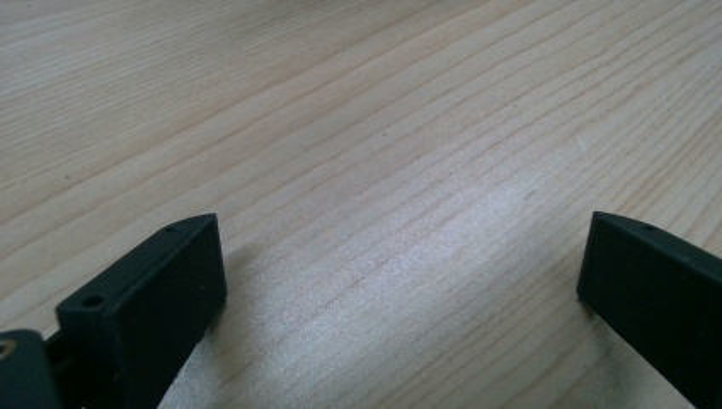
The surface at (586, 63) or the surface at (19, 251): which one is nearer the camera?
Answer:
The surface at (19, 251).
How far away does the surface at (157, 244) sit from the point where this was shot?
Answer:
7.7 centimeters.
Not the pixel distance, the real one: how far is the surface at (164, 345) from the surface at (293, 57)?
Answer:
15.3 centimeters.
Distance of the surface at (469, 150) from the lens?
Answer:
16.1 centimeters.
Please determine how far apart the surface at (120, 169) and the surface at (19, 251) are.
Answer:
4.5 centimeters.
